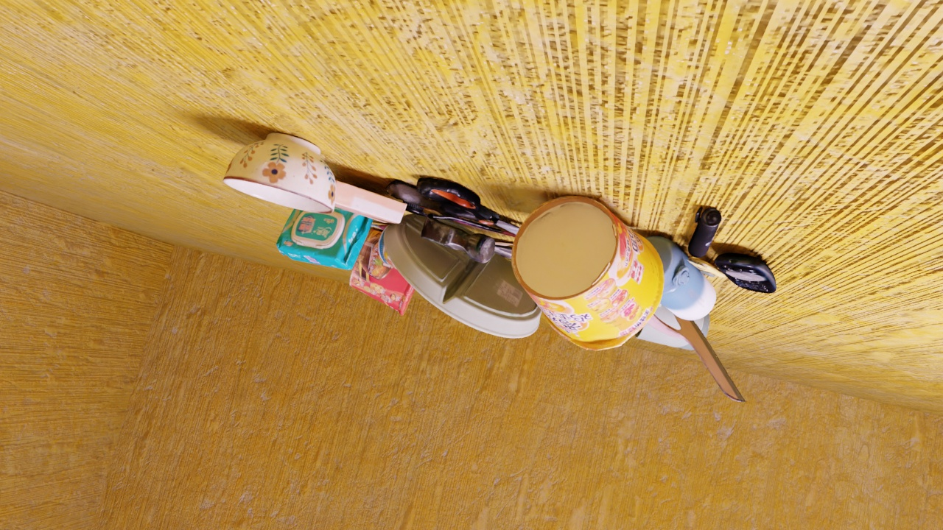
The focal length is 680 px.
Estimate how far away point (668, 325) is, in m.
1.093
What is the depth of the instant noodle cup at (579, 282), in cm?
67.6
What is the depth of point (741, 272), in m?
0.731
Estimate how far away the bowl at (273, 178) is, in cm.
69.9
